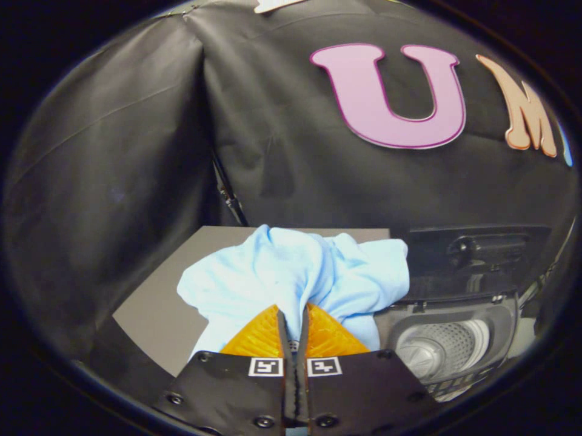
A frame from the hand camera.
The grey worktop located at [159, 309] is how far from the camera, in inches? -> 8.6 in
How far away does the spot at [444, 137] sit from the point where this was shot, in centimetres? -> 29.4 cm
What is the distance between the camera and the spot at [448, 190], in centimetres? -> 36.0 cm
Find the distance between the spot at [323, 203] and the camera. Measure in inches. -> 21.1 in
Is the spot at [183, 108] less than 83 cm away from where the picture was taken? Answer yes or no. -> Yes
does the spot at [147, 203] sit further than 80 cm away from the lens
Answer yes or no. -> No
